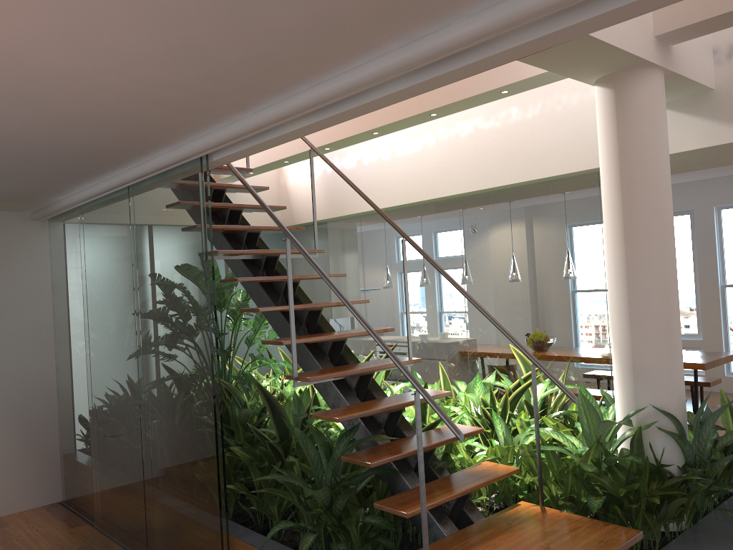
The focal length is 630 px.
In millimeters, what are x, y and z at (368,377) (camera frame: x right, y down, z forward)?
(9, 530, 3300)

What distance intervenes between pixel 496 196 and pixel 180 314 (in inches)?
102

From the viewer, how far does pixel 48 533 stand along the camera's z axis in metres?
4.43

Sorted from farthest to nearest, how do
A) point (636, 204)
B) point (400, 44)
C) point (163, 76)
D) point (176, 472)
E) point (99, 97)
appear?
1. point (176, 472)
2. point (636, 204)
3. point (99, 97)
4. point (163, 76)
5. point (400, 44)

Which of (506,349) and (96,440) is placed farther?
(506,349)

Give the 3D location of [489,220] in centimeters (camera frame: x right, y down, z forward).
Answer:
(95, -42, 489)

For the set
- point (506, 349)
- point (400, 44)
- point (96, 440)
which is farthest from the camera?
point (506, 349)

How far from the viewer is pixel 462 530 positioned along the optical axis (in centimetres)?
271

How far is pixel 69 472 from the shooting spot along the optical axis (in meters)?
4.99

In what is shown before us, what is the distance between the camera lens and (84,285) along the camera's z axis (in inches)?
176

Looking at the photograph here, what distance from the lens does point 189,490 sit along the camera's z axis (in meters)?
3.37

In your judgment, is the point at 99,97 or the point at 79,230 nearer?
the point at 99,97

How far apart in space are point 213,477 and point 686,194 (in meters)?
7.32

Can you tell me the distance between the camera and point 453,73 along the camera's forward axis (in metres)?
2.06

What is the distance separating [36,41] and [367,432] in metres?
2.11

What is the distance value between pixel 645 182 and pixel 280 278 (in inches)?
77.3

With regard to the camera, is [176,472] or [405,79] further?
[176,472]

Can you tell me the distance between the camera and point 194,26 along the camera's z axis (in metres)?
1.76

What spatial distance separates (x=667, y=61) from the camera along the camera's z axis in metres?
3.12

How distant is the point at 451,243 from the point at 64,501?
375 centimetres

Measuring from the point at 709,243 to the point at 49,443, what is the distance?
25.2ft

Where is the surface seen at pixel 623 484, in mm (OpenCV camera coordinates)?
(1157, 941, 2853)

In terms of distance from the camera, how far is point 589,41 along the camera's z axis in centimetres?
269
